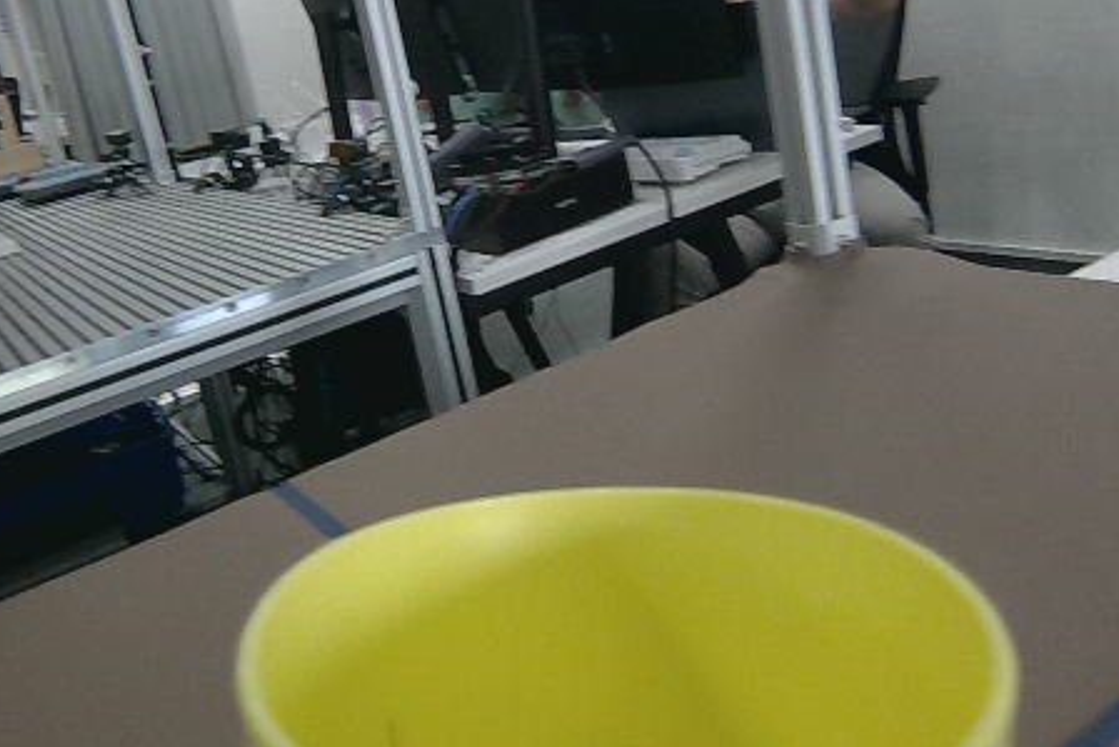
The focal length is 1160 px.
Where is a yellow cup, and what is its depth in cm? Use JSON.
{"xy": [638, 658], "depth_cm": 16.1}
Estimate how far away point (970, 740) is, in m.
0.109
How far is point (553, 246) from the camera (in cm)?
136.1
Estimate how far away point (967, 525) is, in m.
0.431
